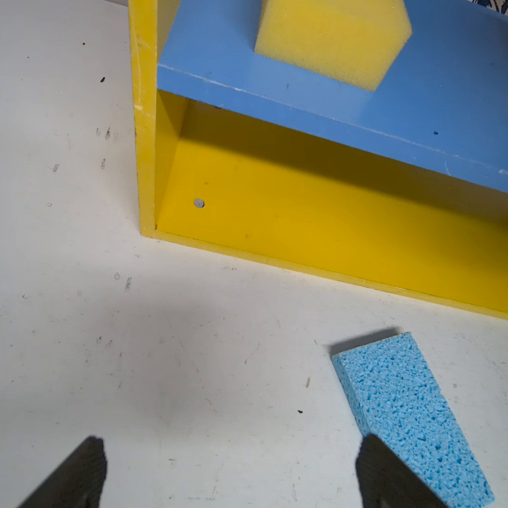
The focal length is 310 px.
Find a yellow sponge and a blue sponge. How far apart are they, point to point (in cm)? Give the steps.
Yellow sponge: pixel (343, 39), depth ≈ 15.5 cm
Blue sponge: pixel (393, 391), depth ≈ 23.9 cm
Offset across the image ≈ 20.7 cm
Depth offset = 23.9 - 15.5 = 8.4 cm
Straight-line distance = √(offset across the image² + depth offset²) = √(20.7² + 8.4²) = 22.3 cm
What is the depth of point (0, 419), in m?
0.192
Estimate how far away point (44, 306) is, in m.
0.225
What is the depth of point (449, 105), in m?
0.186
